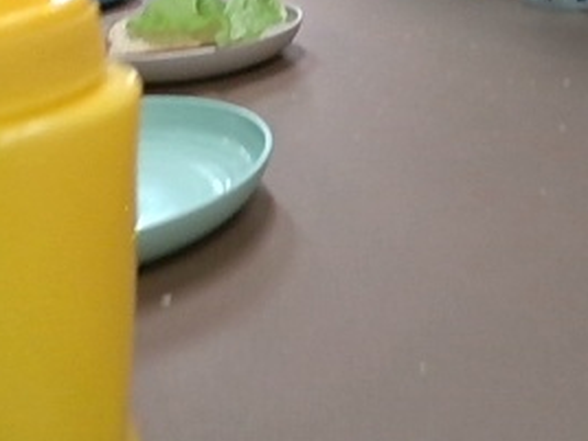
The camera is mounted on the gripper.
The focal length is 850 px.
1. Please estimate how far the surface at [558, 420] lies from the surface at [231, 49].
It comes to 40.9 centimeters.
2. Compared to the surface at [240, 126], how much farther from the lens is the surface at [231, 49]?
Something like 15.4 centimeters.
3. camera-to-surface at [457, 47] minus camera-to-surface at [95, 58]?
Roughly 53.7 centimeters farther from the camera.
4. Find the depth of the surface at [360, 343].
Its depth is about 29.4 centimeters.
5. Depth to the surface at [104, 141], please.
Estimated at 11.0 centimeters.
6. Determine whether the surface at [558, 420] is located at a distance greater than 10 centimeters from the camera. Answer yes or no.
yes
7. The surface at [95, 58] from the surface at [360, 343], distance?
About 19.9 centimeters.
